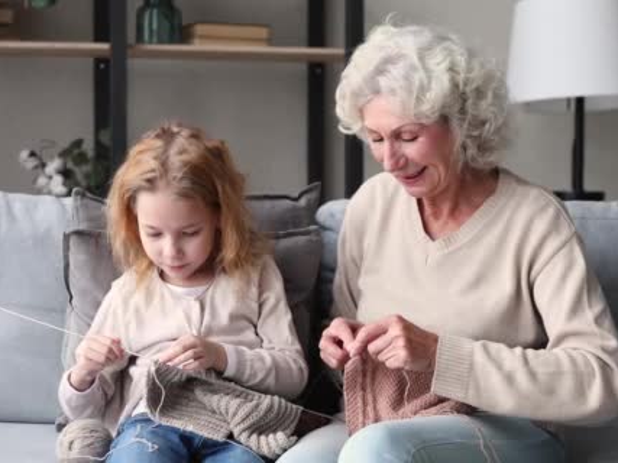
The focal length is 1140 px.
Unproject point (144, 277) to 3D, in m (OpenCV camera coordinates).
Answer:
(-0.28, 0.08, 1.90)

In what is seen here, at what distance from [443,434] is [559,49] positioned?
1835 millimetres

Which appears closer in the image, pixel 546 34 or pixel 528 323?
pixel 528 323

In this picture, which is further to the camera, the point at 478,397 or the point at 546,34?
the point at 546,34

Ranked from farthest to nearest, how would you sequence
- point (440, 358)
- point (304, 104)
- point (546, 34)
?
point (304, 104), point (546, 34), point (440, 358)

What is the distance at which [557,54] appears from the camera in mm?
3157

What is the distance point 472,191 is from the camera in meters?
1.84

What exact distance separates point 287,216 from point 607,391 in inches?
27.8

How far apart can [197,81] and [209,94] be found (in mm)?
56

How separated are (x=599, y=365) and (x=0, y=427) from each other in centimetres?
105

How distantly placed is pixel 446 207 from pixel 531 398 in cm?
38

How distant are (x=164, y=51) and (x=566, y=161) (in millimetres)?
1400

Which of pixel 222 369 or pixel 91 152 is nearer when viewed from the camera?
pixel 222 369

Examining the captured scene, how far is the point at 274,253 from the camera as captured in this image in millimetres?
2007

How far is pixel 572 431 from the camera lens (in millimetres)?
1946

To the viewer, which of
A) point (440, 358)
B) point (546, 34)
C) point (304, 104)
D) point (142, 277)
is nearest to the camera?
point (440, 358)

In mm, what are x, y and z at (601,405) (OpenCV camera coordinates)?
(413, 246, 1602)

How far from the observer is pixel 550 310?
169 cm

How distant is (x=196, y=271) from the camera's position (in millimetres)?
1946

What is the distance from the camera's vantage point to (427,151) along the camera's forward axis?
175 centimetres

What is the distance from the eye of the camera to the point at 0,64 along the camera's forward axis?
358cm

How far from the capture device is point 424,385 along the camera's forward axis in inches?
67.0

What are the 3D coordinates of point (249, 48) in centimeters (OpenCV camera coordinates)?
(-18, -55, 341)
